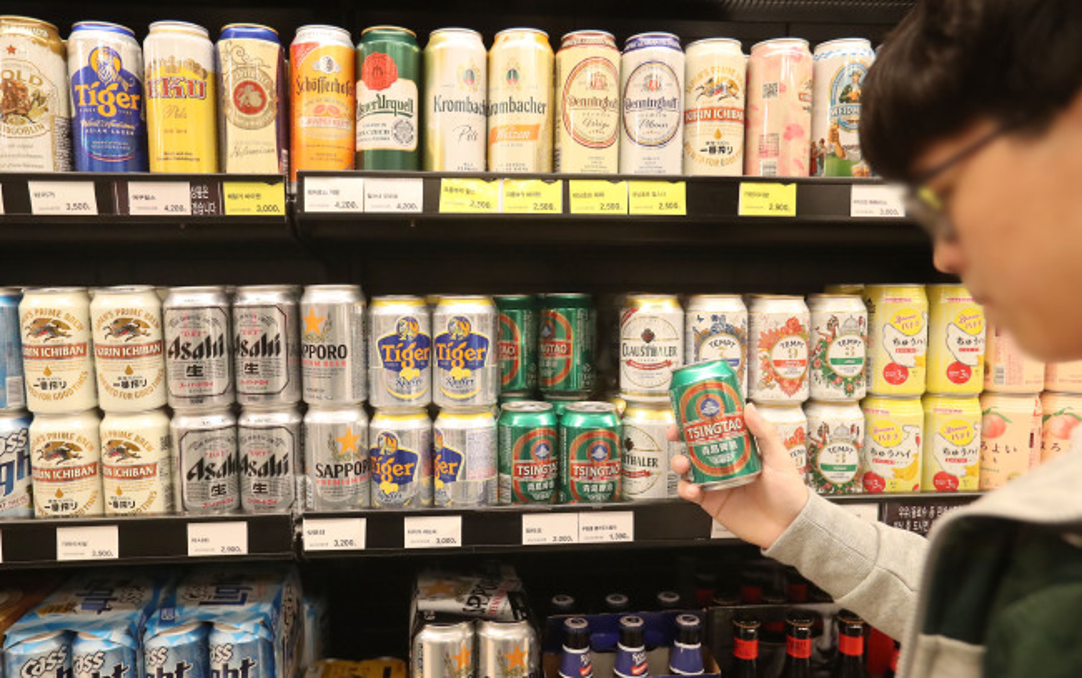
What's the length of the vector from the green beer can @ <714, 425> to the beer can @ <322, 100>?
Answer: about 0.554 metres
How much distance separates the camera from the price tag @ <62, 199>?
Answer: about 0.897 metres
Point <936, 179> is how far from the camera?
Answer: about 0.533 metres
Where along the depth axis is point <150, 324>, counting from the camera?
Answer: about 0.943 metres
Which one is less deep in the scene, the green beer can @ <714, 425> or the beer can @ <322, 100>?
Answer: the green beer can
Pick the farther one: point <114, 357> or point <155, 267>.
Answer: point <155, 267>
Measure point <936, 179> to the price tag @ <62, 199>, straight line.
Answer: about 0.827 metres
